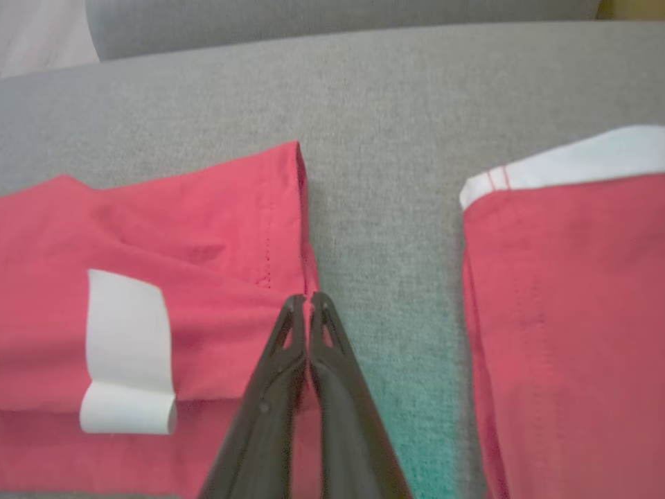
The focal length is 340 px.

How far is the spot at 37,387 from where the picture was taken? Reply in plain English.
About 9.8 centimetres.
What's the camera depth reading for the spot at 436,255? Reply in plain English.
Depth: 13.9 centimetres.
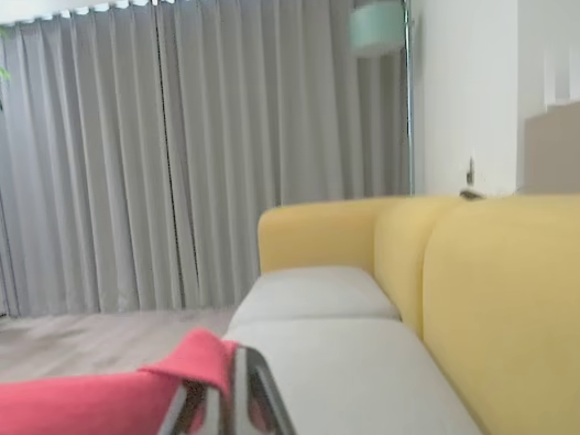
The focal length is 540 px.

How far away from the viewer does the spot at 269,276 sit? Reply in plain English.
259.4 centimetres, roughly.
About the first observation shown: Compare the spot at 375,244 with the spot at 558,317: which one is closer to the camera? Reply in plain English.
The spot at 558,317 is nearer.
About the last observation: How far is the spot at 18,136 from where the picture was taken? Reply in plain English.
It's about 380.2 centimetres away.
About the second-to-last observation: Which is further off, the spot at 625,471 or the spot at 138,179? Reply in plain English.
The spot at 138,179 is further away.
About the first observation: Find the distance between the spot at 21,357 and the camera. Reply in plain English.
The spot at 21,357 sits about 10.0 centimetres away.
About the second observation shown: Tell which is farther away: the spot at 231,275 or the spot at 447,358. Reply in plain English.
The spot at 231,275 lies farther out.
